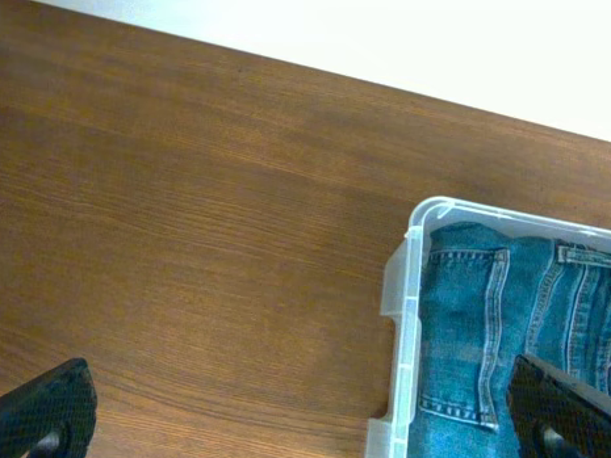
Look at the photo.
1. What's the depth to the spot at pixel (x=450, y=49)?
0.471 m
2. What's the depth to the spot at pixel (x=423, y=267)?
0.382 m
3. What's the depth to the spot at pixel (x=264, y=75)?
0.529 m
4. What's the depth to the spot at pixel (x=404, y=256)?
0.354 m
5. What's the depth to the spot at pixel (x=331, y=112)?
0.525 m
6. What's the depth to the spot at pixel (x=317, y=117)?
0.520 m
